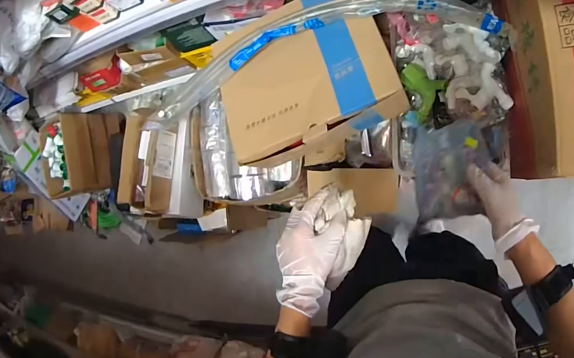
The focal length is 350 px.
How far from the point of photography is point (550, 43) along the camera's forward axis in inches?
13.49

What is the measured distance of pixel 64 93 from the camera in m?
1.119

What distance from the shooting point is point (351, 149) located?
754mm

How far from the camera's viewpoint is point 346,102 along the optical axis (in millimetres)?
584

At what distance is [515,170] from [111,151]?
1375mm

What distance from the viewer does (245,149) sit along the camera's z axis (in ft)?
2.200

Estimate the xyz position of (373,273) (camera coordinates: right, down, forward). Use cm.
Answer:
(30.3, 34.9, 121.5)

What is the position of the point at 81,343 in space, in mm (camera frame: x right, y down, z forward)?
(-898, 744, 1212)

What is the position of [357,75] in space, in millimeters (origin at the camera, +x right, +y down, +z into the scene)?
(121, -178, 578)

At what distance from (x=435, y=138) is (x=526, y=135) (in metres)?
0.172

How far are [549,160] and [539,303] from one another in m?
0.191

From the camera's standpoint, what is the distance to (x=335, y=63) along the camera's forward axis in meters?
0.598

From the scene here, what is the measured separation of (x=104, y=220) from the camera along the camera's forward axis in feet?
5.824

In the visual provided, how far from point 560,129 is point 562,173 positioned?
0.057 meters

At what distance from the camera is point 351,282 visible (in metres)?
1.230

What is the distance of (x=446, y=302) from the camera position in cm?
37.9
